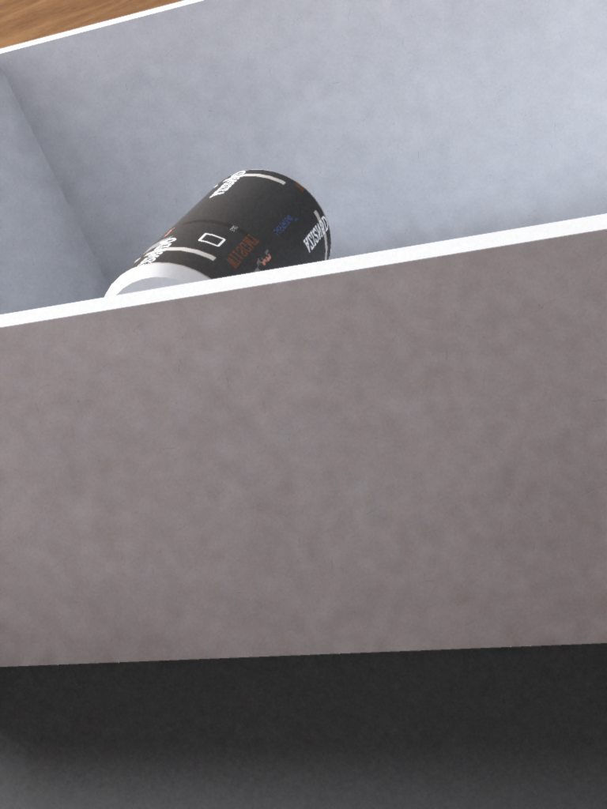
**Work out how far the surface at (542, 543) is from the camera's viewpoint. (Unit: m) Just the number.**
0.410

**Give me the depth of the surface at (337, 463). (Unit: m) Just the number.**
0.407

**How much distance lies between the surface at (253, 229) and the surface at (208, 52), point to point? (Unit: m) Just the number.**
0.176

